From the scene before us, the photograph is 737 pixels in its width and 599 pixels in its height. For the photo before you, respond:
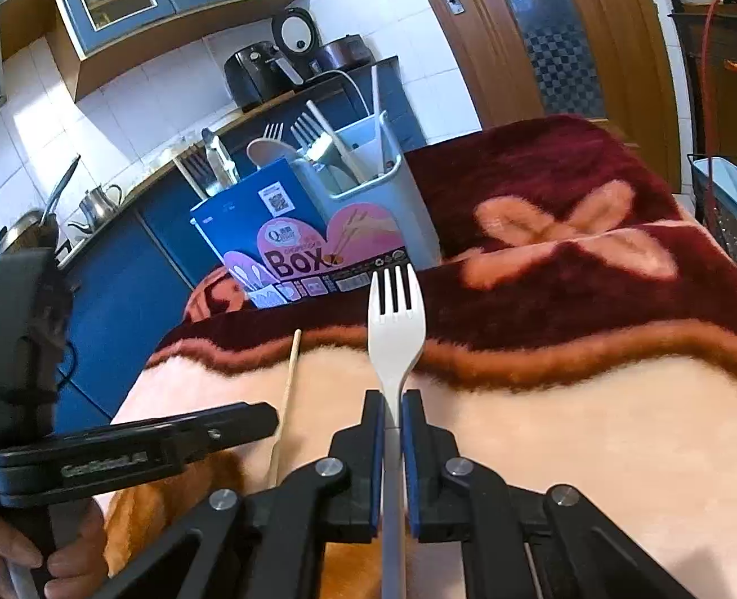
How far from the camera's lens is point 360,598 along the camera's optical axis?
0.324ft

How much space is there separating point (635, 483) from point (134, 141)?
1.499 meters

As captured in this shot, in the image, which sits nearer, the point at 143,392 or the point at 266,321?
the point at 266,321

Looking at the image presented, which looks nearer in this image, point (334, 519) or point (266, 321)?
point (334, 519)

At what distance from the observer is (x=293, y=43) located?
4.053ft

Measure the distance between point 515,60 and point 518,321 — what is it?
135.5cm

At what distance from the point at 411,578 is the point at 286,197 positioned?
234 millimetres

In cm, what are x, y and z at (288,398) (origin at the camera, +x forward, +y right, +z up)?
(20.9, -5.1, -6.3)

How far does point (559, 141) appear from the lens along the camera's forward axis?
1.049 ft

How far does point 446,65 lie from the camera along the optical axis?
1.202 meters

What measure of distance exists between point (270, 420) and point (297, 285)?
0.456ft

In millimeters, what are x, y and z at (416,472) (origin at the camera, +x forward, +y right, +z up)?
(77, 11, -43)

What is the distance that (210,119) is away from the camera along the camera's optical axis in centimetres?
121.4

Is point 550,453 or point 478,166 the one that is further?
point 478,166

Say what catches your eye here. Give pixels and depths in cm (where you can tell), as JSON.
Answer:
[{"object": "white plastic fork", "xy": [396, 316], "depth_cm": 15.5}, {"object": "chopstick", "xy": [287, 390], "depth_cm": 21.2}, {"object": "light blue utensil box", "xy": [333, 226], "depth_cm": 23.8}, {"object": "wooden door", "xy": [530, 23]}]

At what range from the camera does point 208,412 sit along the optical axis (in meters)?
0.150

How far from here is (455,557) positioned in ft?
0.327

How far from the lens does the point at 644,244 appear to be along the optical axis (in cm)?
16.3
